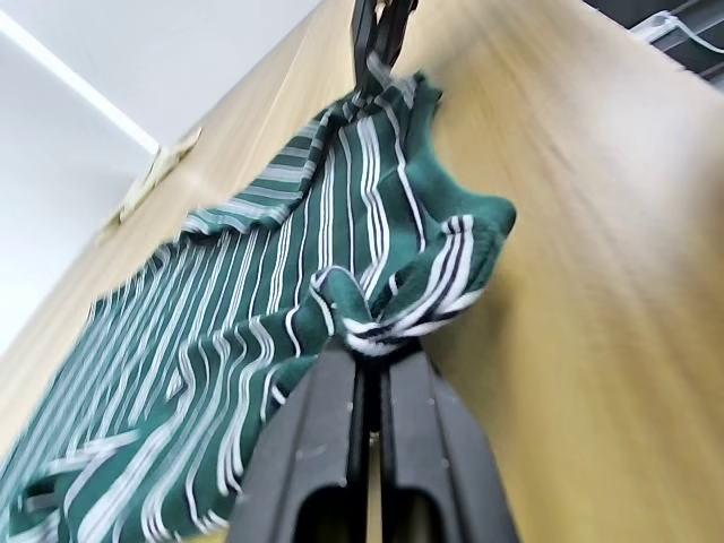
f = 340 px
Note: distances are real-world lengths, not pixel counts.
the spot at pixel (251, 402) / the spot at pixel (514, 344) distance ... 10 centimeters.
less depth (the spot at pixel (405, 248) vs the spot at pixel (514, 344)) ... The spot at pixel (514, 344).
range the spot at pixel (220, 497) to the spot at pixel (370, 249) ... 11 centimeters.
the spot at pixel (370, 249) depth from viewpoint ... 15 centimeters.
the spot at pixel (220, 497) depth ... 12 centimeters.
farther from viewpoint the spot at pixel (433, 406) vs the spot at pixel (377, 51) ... The spot at pixel (377, 51).
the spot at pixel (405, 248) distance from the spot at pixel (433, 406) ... 8 centimeters.
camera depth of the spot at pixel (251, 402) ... 13 centimeters.
